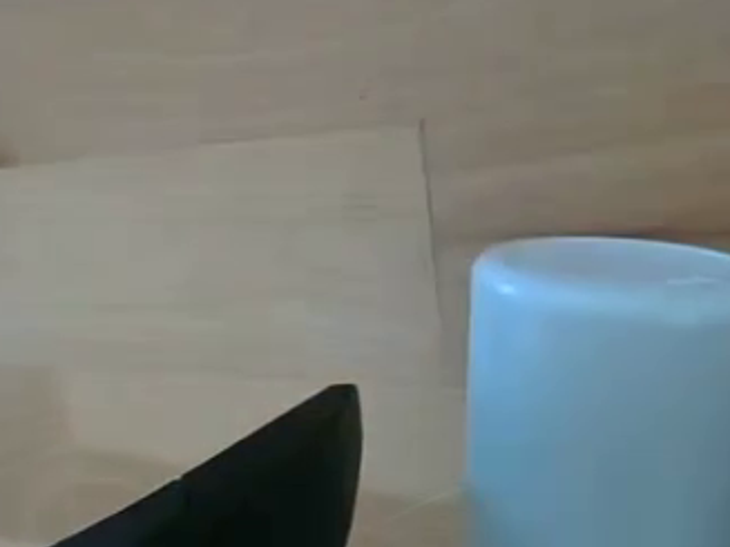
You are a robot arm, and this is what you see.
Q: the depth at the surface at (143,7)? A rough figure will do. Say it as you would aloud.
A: Five inches
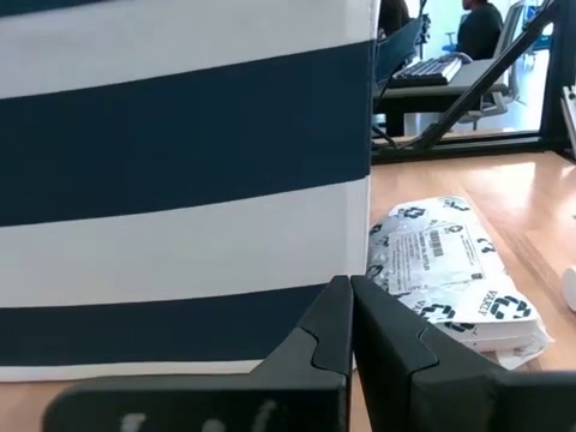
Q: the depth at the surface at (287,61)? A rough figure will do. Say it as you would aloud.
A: Six inches
